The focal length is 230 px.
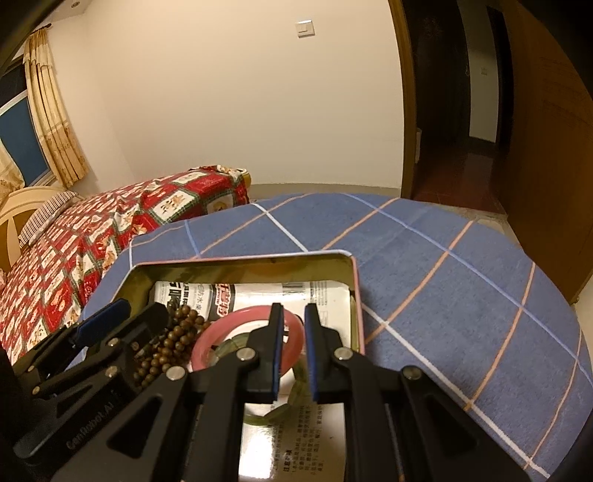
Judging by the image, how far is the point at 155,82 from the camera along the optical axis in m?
1.052

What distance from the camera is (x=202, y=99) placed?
1.116 meters

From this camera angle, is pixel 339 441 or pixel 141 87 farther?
pixel 141 87

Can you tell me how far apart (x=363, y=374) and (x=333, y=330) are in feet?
0.100

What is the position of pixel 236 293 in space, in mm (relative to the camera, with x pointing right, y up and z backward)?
(-45, -34, -186)

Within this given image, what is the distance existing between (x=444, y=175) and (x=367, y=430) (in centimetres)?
204.4

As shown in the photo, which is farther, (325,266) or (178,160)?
(178,160)

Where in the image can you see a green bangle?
(292,400)

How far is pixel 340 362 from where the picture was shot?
0.073 meters

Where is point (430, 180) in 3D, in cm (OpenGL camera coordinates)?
(109.0, 55.9, -145.0)

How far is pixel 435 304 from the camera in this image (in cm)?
14.2

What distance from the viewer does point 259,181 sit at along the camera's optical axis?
4.825ft

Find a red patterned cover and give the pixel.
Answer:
(92, 237)

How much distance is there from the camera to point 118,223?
13.80 inches

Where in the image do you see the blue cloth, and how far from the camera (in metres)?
(463, 278), 0.146 metres

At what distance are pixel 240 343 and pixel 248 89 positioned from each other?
1335 mm

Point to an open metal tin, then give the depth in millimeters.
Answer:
[241, 261], 163 millimeters

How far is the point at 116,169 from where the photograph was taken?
163.3cm

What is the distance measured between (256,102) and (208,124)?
38.4cm

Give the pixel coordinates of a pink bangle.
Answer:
(237, 319)

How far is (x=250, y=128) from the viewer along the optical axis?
119.9 centimetres

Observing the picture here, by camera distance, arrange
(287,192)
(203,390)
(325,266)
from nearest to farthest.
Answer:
(203,390) < (325,266) < (287,192)
